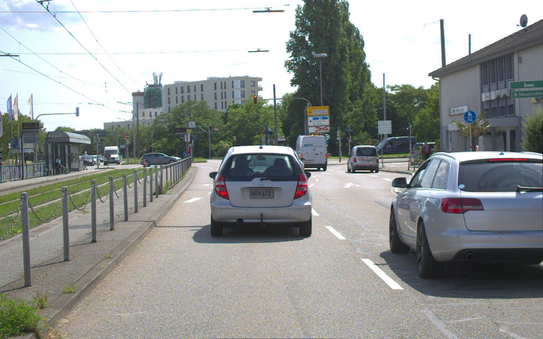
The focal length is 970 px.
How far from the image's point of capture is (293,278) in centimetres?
1126

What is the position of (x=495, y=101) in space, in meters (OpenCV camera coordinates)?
(13.95, -3.99, 60.03)

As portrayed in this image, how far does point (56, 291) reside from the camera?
9.36 metres

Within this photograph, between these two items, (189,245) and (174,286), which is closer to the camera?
(174,286)

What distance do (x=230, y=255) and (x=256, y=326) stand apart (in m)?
5.45

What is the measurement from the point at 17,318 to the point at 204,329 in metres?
1.51

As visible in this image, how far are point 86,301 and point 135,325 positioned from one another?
4.22 feet

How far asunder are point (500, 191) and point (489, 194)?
320 millimetres

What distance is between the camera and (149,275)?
37.5ft

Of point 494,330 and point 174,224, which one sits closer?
point 494,330

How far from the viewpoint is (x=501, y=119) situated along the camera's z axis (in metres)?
54.2

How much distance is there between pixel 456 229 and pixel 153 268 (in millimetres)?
4024

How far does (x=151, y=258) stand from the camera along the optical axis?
13.2 m

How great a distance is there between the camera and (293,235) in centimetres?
1698

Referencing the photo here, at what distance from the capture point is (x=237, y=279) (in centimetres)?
1118

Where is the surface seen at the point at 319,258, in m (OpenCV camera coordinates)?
(0.69, 1.28, 13.55)

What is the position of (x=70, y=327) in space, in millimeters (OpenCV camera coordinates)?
(-1666, 1343, 8092)

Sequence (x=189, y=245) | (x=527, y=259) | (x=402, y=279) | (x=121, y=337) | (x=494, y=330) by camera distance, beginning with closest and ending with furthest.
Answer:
(x=121, y=337), (x=494, y=330), (x=527, y=259), (x=402, y=279), (x=189, y=245)

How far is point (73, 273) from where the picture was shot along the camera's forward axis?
10734 millimetres

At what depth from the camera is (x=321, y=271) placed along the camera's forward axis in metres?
12.0

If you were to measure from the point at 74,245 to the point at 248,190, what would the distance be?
10.6 feet

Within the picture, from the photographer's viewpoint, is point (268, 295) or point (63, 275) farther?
point (63, 275)

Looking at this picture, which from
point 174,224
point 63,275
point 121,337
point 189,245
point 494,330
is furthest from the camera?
point 174,224
